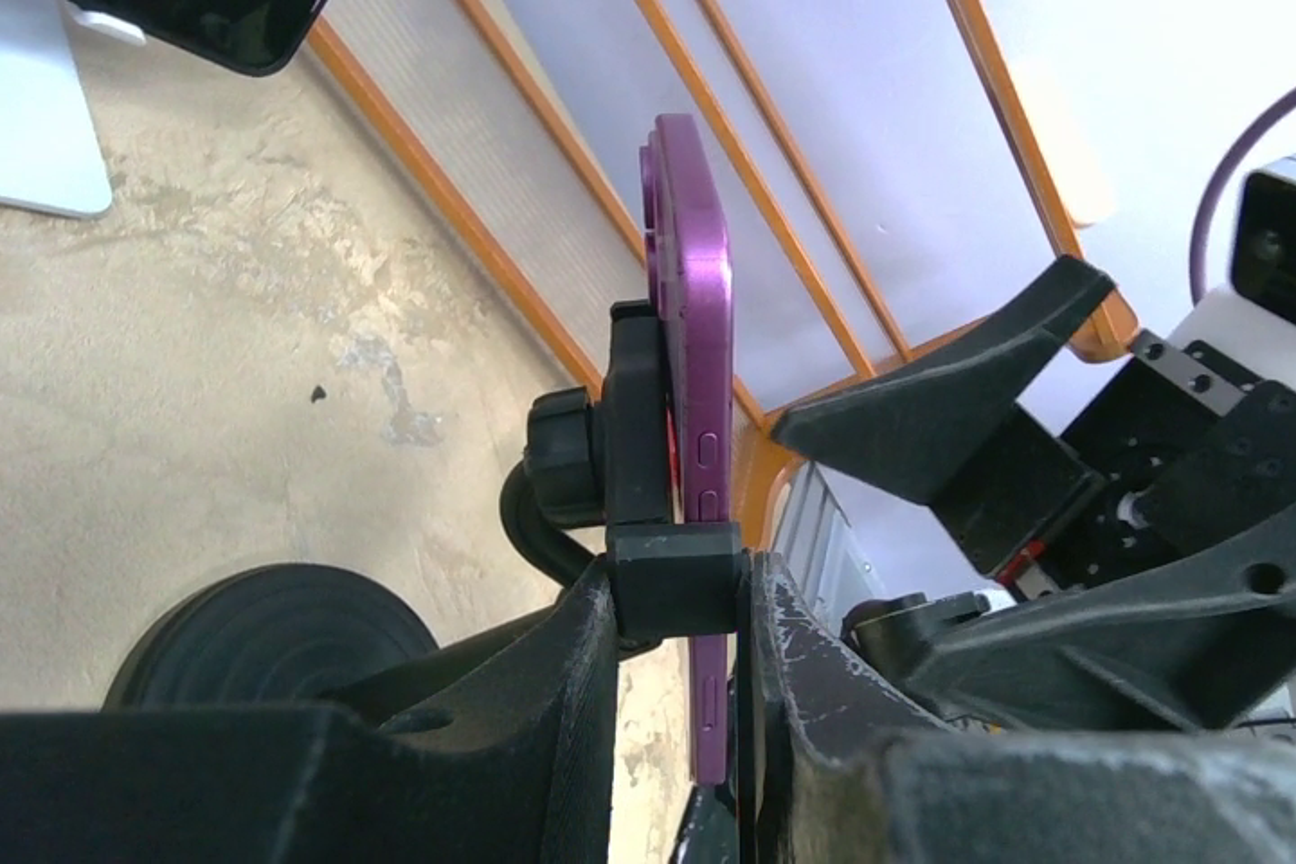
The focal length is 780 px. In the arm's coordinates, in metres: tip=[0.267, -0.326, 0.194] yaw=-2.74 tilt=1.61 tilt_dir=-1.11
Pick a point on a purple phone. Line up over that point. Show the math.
Purple phone: at (681, 207)
Spot straight below the gripper: (184, 794)
Gap right in the image ≈ -0.056 m (measured parallel to the ground, though from here the point appears right of the landing spot)
Gap up in the image ≈ 0.015 m
Image right, in the arm's axes = (cos(yaw), sin(yaw)) = (cos(-2.74), sin(-2.74)) = (-0.920, -0.391)
Image up, in the arm's axes = (-sin(yaw), cos(yaw)) = (0.391, -0.920)
Move = gap right · image right + gap up · image up = -0.056 · (-0.920, -0.391) + 0.015 · (0.391, -0.920) = (0.057, 0.008) m
Goal = tip + move = (0.267, -0.326) + (0.057, 0.008) = (0.324, -0.318) m
Distance to move = √(0.057² + 0.008²) = 0.058 m
Lined up to begin with (within 0.02 m)? 0.058 ≥ 0.02, so no
